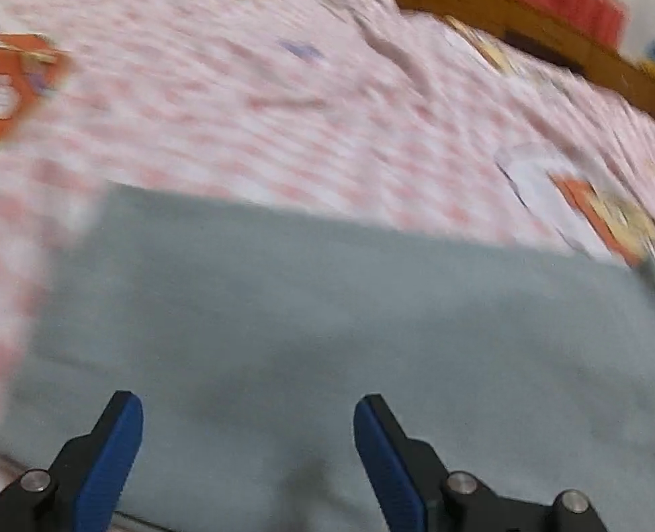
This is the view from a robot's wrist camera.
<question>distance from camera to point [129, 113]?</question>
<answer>Around 282 mm.</answer>
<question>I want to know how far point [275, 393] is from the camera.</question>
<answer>Around 144 mm.</answer>
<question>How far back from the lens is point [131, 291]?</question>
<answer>Around 153 mm.</answer>
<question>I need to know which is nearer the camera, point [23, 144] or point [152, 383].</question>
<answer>Point [152, 383].</answer>
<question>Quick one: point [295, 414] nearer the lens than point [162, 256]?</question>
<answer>Yep.</answer>
